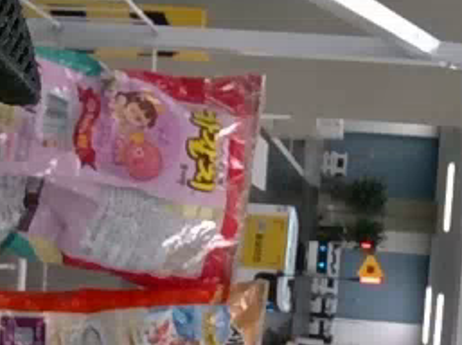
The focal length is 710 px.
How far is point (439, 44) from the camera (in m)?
0.51
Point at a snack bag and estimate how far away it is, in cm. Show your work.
Pixel: (119, 176)
Endpoints: (87, 266), (96, 61)
Size in pixels = √((96 − 87)² + (266 − 61)²) = 205 px
Real size ≈ 13.7 cm
Depth = focal length × real size / size in pixels = 710 × 13.7 / 205 = 47.4 cm
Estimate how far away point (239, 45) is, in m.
0.53
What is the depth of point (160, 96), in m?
0.48
